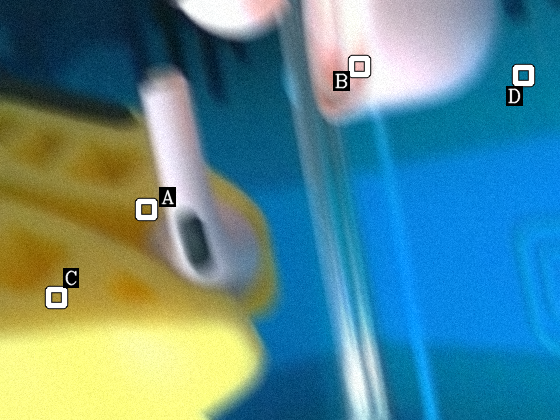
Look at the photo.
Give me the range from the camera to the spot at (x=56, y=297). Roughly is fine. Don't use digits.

three inches

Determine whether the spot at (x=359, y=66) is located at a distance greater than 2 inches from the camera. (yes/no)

yes

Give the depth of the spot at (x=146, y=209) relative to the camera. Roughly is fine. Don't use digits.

four inches

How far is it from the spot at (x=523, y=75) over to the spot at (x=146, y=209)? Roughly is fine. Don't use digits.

twenty-four inches

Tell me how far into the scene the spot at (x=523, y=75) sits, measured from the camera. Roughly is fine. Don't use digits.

twenty-six inches

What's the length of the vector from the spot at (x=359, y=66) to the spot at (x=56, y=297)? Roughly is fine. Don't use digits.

two inches

